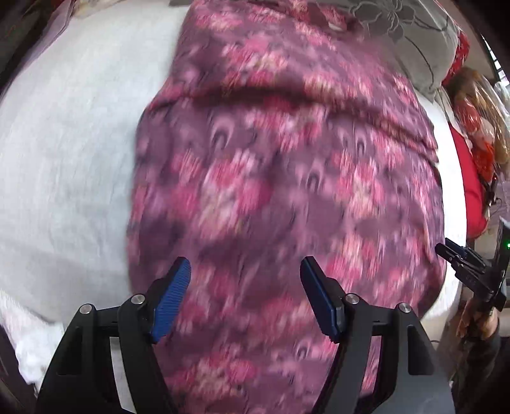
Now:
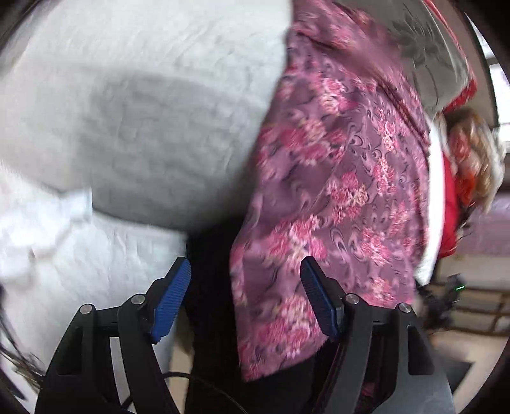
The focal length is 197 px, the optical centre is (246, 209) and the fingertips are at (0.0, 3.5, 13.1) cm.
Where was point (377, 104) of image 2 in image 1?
[334, 145]
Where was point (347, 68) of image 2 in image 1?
[266, 109]
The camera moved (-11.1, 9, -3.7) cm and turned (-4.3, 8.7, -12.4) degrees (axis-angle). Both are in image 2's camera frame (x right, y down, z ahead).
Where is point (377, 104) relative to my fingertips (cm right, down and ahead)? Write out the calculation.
In image 1: (334, 145)
Lens distortion: too large to triangulate
Depth ≈ 19.0 cm
Right of the camera ≈ 17.4 cm
Down from the camera ≈ -13.9 cm
Offset = (right, down, depth) - fingertips = (17.4, -13.9, 19.0) - (0.0, 3.5, 13.1) = (17.4, -17.4, 5.9) cm
Between the fingers? no
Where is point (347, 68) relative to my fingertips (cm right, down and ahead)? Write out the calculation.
In image 1: (266, 109)
Lens distortion: too large to triangulate
Depth ≈ 17.7 cm
Right of the camera ≈ 12.7 cm
Down from the camera ≈ -17.7 cm
Offset = (right, down, depth) - fingertips = (12.7, -17.7, 17.7) - (0.0, 3.5, 13.1) = (12.7, -21.2, 4.6) cm
Between the fingers? no
